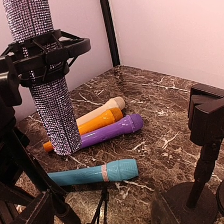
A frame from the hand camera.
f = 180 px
1. My fingers need to get to the stand at x=27, y=60. Left or right, up or down, forward or back, by how much each? Roughly is fine.
left 54 mm, up 66 mm, forward 62 mm
